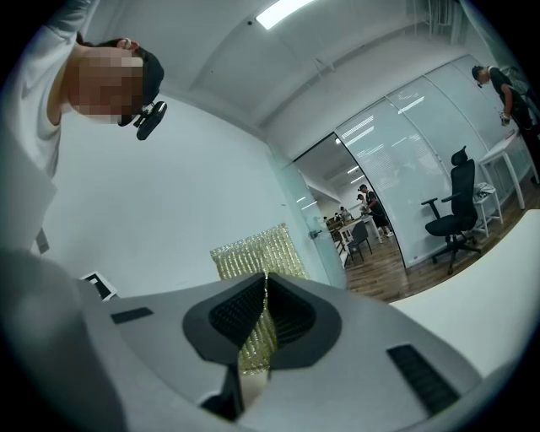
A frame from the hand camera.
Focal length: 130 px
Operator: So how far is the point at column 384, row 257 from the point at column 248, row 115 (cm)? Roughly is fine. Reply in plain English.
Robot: Straight-line distance, the point at column 384, row 257 to the point at column 248, row 115: 386 centimeters.
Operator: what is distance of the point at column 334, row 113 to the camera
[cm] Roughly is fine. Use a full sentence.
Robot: The distance between the camera and the point at column 334, row 113 comes out to 171 centimeters.
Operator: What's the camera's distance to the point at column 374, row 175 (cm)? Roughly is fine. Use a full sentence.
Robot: From the viewpoint of this photo, the point at column 374, row 175 is 146 centimeters away.
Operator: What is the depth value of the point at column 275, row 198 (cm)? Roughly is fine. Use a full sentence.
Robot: The camera sees the point at column 275, row 198 at a depth of 130 centimeters.
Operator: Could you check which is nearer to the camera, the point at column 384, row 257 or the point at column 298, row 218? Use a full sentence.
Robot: From the camera's viewpoint, the closer of the point at column 384, row 257 and the point at column 298, row 218 is the point at column 298, row 218.
